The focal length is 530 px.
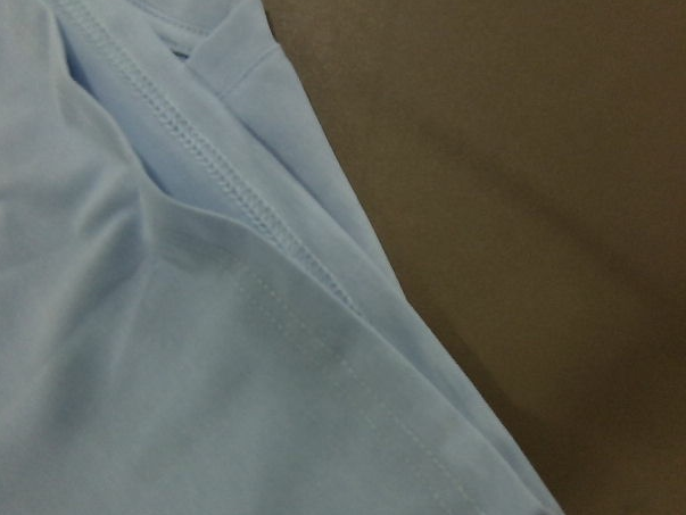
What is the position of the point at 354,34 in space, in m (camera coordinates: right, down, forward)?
(0.004, -0.070, 0.166)

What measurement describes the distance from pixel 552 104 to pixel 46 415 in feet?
0.61

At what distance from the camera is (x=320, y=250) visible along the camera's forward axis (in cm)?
16.0

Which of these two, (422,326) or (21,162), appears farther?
(21,162)

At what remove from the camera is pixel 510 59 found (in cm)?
15.9

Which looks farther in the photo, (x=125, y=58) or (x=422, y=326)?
(x=125, y=58)

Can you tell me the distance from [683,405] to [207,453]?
137mm

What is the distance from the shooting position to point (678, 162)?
150 millimetres

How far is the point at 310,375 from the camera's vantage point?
0.16 metres

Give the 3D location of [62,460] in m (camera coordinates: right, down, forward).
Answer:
(-0.089, 0.065, 0.166)

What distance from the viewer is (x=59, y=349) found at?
16.9cm

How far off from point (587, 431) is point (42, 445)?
16.6 cm

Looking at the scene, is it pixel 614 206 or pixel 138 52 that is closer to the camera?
pixel 614 206

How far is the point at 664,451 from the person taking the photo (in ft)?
0.47

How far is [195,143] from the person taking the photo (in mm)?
168

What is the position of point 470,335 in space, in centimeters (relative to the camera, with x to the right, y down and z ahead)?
(3.7, 2.3, 15.4)

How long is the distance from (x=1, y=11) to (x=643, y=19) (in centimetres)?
20.9

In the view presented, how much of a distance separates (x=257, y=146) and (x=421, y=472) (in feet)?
0.36

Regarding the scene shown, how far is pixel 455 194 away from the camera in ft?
0.52

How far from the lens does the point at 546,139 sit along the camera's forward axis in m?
0.16

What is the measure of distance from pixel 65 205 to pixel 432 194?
0.390 ft
